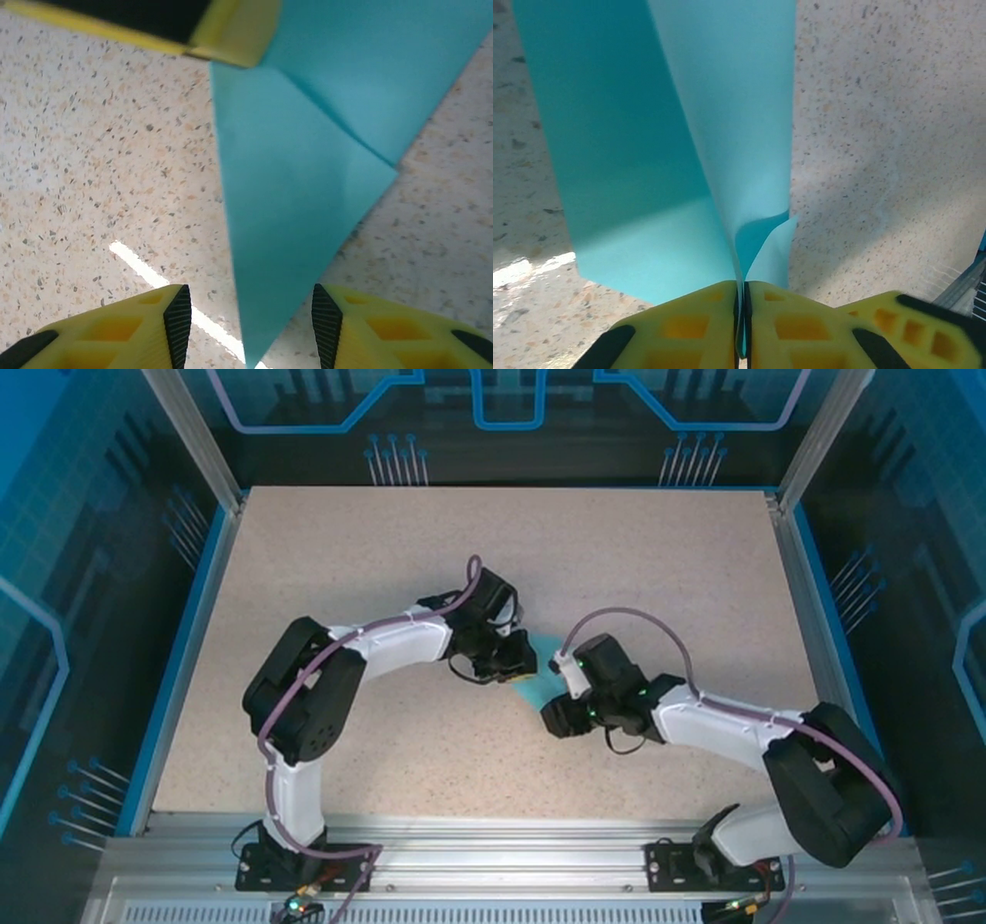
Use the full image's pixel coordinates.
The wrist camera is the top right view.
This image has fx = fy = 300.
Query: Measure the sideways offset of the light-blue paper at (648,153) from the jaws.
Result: 3.3cm left.
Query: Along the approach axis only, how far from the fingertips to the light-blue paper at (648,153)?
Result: Approximately 2.8cm.
